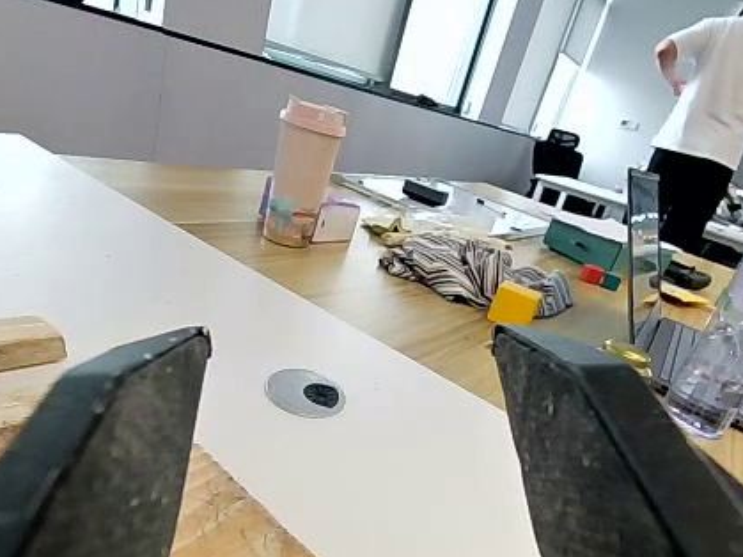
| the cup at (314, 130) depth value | 26.7 inches |
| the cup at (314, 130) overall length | 7.2 inches |
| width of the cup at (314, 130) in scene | 2.7 inches |
